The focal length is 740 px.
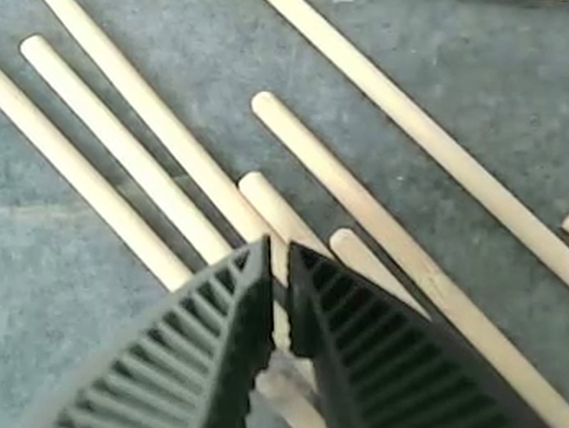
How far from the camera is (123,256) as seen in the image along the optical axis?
149 mm

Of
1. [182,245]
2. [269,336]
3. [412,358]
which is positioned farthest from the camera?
[182,245]

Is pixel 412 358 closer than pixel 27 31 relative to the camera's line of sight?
Yes

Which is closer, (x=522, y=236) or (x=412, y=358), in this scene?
(x=412, y=358)

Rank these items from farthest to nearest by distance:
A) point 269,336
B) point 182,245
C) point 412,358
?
point 182,245
point 269,336
point 412,358

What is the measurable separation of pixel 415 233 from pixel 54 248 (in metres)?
0.072

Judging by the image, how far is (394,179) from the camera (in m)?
0.151

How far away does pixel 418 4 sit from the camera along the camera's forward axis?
0.515 feet

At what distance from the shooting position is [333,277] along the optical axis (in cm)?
11.7

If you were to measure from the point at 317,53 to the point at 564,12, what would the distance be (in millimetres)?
55

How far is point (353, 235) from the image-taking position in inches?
5.85

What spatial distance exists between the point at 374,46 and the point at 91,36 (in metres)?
0.060

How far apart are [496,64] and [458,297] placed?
0.050 metres

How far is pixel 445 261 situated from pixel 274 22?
0.203 ft

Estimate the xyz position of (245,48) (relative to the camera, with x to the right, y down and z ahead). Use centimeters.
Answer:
(-0.8, -3.5, 15.6)

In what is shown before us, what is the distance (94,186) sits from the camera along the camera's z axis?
0.151 m

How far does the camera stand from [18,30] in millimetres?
158

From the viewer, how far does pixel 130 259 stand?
149mm

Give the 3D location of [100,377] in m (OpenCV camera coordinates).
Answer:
(-0.023, 0.020, 0.097)

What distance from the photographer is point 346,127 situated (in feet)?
0.501

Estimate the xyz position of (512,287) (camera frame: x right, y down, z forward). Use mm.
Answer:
(45, 15, 147)
